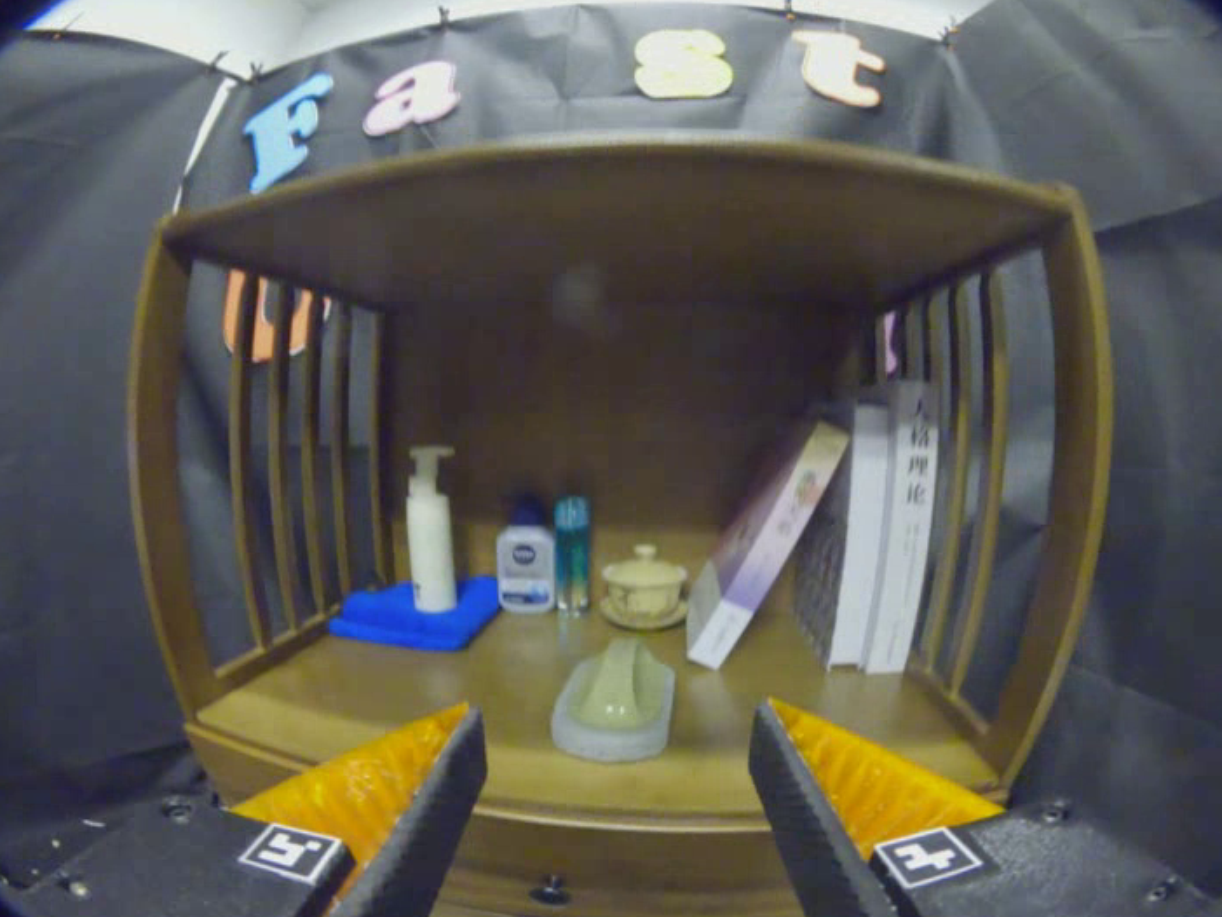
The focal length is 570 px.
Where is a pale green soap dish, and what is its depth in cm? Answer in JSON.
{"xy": [614, 699], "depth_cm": 32.8}
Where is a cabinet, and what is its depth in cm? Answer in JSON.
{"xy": [539, 414], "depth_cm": 58.1}
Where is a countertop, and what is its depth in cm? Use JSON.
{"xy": [332, 710], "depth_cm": 34.6}
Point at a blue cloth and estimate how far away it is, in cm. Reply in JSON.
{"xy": [414, 628], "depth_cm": 48.0}
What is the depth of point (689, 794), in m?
0.282
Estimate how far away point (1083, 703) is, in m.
0.660
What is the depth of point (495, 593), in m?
0.586
